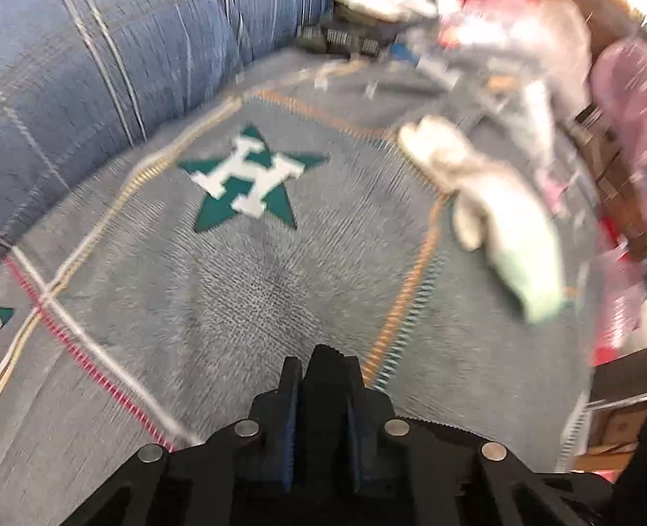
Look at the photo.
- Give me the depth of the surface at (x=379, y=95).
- 0.269 meters.
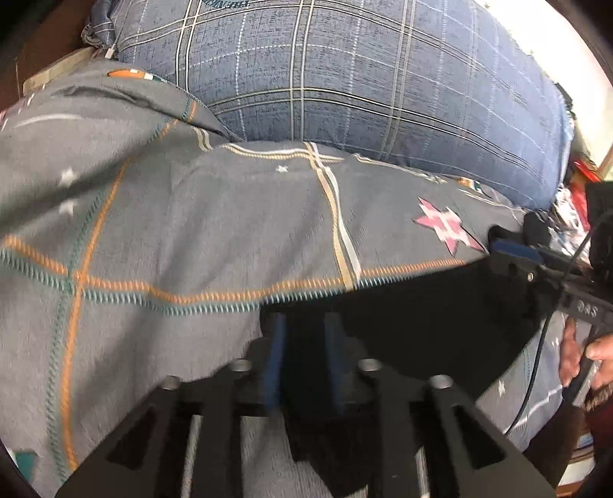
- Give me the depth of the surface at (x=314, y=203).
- 0.238 meters.
